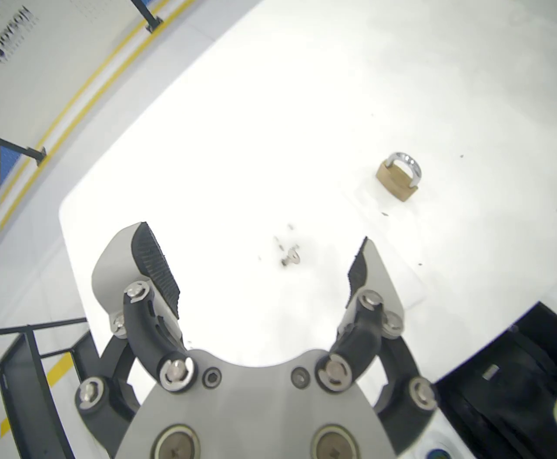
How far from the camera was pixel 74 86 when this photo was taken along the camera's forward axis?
1.453m

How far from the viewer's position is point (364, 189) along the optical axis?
0.246 meters

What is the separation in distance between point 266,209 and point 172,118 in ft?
0.838

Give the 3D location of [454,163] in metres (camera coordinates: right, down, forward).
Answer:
(0.216, -0.078, 0.223)

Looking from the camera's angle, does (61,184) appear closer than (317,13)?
No

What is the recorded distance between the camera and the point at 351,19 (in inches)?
11.39

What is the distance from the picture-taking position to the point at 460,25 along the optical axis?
0.791ft

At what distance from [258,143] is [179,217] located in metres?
0.163

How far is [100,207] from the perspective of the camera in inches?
14.86

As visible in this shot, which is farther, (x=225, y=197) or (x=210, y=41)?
(x=210, y=41)

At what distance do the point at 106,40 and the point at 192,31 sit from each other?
68.3 cm

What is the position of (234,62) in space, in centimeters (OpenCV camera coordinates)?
(-4.9, -28.8, 34.2)

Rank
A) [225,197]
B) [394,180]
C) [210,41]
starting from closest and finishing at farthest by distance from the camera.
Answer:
[394,180] → [225,197] → [210,41]

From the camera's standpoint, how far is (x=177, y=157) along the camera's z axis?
34.3 centimetres

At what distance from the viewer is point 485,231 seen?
0.671 feet

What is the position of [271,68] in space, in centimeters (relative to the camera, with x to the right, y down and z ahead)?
(1.3, -25.7, 31.6)

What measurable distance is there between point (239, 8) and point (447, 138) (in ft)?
5.402

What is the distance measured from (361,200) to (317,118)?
0.424 ft

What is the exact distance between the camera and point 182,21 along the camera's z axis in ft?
4.372

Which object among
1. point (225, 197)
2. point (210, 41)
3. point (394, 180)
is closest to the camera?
point (394, 180)

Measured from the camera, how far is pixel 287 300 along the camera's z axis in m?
0.246

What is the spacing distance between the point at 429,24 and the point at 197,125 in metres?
0.369

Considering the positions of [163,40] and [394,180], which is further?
[163,40]
